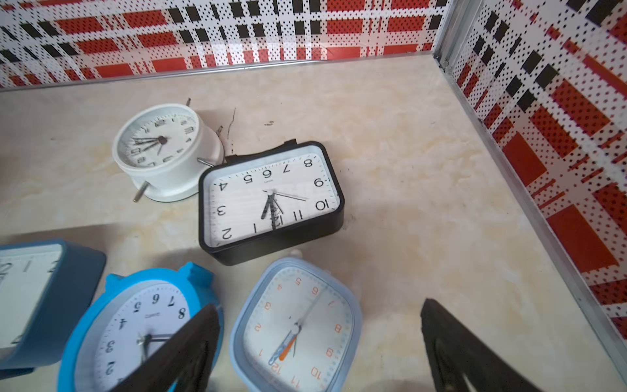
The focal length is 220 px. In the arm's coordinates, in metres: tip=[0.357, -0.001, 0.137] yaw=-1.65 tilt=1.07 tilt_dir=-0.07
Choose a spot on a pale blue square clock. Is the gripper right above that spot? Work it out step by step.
Pale blue square clock: at (295, 326)
Spot straight below the gripper: (319, 334)
Offset right in the image ≈ -0.019 m
Offset up in the image ≈ 0.004 m
Image right, in the arm's axes = (cos(yaw), sin(yaw)) = (cos(-1.65), sin(-1.65)) = (-0.079, -0.997)
Image up, in the arm's axes = (-sin(yaw), cos(yaw)) = (0.997, -0.079)
Move = offset right × image right + offset up × image up = -0.019 × (-0.079, -0.997) + 0.004 × (0.997, -0.079) = (0.005, 0.019) m
Goal = tip + move = (0.357, -0.001) + (0.005, 0.019) = (0.362, 0.018) m
Length of the move = √(0.005² + 0.019²) = 0.01965 m
Lined up (within 0.02 m)? 0.01965 < 0.02, so yes
